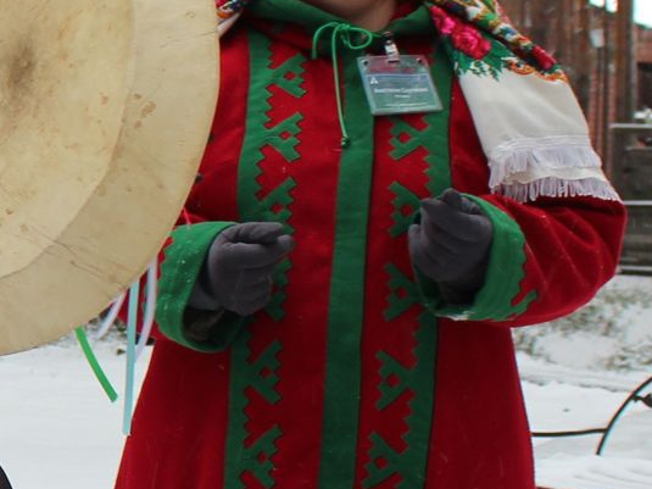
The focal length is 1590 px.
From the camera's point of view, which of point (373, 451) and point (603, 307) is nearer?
point (373, 451)

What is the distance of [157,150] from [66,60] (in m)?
0.16

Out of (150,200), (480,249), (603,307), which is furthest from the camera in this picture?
(603,307)

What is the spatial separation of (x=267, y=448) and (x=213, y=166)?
399 mm

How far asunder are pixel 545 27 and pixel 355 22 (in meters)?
19.2

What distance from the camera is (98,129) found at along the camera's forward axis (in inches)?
60.6

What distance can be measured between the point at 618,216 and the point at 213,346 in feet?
1.99

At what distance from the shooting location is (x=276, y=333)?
2201 millimetres

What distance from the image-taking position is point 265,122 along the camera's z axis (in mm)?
2249

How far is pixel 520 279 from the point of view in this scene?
2.12 m

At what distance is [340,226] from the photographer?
2.21 meters

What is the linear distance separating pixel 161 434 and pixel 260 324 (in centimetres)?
22

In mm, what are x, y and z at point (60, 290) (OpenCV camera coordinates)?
(-256, 45, 1526)

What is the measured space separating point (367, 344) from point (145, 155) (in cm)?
74

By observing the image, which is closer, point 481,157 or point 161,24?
point 161,24

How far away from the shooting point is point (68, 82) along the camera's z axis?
1601mm

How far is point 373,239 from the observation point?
222cm

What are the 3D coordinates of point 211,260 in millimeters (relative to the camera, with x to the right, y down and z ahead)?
(-146, 20, 2040)

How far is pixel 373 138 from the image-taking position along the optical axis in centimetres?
223

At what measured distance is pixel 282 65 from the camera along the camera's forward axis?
2.29m

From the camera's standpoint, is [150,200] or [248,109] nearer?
[150,200]

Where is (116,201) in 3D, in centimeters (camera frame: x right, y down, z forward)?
(-20, -4, 152)

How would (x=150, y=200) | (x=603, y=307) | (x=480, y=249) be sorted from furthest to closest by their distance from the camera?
(x=603, y=307) > (x=480, y=249) > (x=150, y=200)
